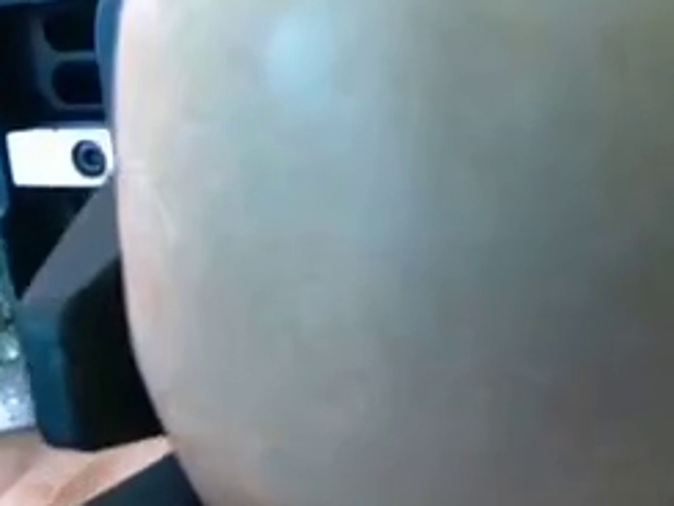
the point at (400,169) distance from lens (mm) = 56
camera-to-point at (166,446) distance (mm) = 578
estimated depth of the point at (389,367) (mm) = 60
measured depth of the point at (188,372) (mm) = 67
